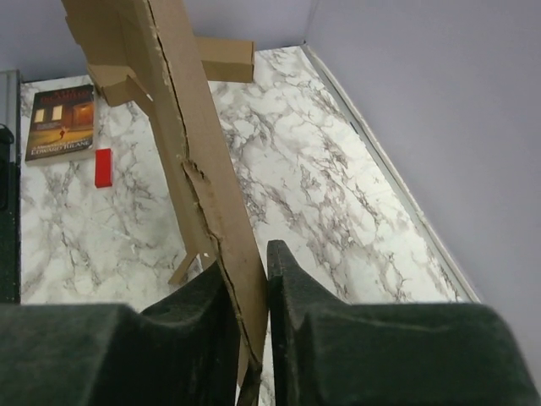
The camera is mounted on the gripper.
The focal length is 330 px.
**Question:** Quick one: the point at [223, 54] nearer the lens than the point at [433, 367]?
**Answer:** Nope.

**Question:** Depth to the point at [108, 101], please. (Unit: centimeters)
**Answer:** 73.4 cm.

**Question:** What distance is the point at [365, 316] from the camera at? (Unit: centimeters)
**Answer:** 3.3 cm.

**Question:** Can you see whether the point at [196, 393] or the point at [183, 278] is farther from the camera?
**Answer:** The point at [183, 278].

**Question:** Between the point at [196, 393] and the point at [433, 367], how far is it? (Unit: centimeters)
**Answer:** 4.7 cm.

